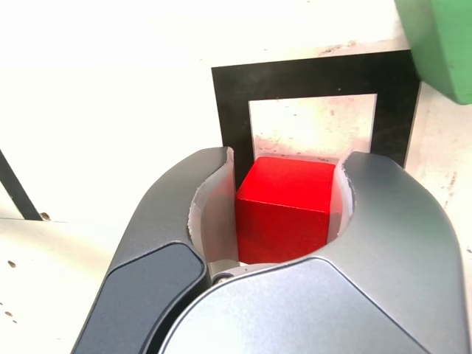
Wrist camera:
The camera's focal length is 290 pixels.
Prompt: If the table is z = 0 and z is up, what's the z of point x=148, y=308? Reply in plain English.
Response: Point x=148, y=308 is 0.116 m above the table.

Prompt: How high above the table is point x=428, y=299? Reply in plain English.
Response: Relative to the table, the height of point x=428, y=299 is 0.107 m.

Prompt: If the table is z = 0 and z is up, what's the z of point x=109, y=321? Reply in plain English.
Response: Point x=109, y=321 is 0.119 m above the table.

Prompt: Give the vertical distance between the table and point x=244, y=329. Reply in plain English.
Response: Relative to the table, the height of point x=244, y=329 is 0.118 m.

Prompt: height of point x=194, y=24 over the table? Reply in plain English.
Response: Relative to the table, the height of point x=194, y=24 is 0.000 m.

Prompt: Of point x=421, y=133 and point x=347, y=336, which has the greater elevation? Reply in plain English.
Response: Of point x=421, y=133 and point x=347, y=336, point x=347, y=336 is higher.

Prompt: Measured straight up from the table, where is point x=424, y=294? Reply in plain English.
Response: Measured up from the table, point x=424, y=294 is at 0.106 m.

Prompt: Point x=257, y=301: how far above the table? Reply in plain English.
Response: Measured up from the table, point x=257, y=301 is at 0.112 m.

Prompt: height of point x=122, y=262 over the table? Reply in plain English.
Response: Point x=122, y=262 is 0.105 m above the table.

